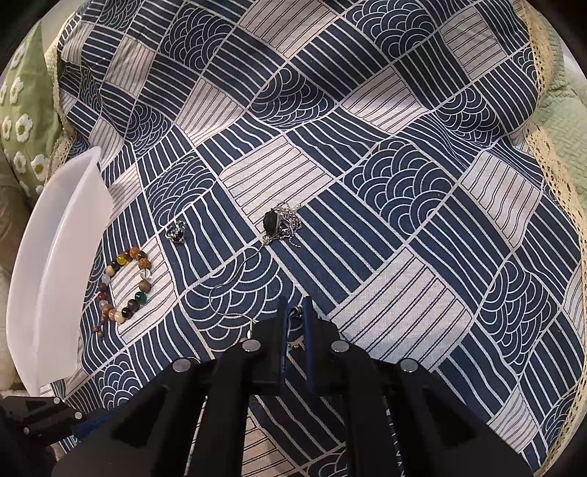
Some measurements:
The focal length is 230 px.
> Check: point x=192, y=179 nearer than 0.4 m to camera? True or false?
true
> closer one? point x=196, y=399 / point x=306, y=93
point x=196, y=399
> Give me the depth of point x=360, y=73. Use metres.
0.168
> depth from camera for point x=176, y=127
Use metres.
0.234
